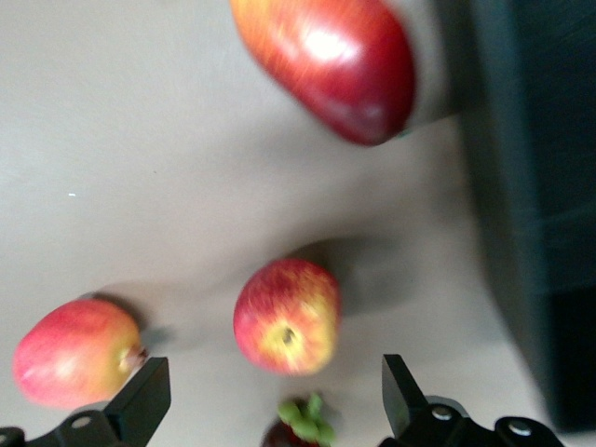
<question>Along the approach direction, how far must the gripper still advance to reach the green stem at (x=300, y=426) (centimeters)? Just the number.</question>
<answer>12.0</answer>
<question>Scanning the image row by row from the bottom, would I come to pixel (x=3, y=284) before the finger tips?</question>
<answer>no</answer>
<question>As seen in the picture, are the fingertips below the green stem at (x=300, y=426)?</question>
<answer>no</answer>
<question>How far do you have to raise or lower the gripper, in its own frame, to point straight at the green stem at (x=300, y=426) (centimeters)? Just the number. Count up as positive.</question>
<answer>-11.2</answer>
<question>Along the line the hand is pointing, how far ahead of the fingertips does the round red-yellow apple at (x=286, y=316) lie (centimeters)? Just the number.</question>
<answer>4.8</answer>
